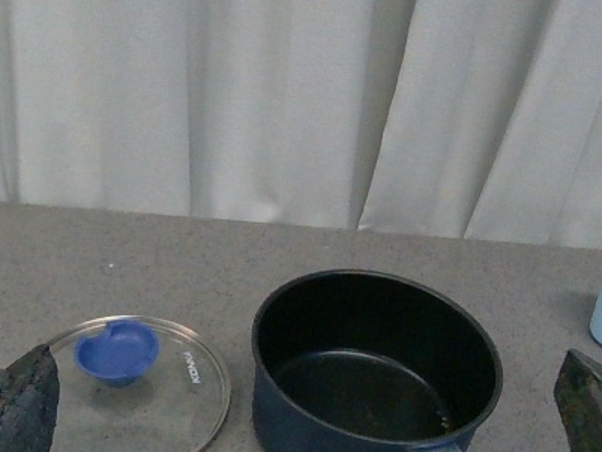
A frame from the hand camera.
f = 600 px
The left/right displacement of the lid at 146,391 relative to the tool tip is 90 mm to the left.
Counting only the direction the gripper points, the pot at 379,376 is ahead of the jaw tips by 309 mm.
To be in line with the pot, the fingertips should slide 102 mm to the right.
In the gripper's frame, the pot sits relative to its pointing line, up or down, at 272 mm down.
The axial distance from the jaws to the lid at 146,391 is 284 mm.
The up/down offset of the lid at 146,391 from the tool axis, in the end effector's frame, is 266 mm down.
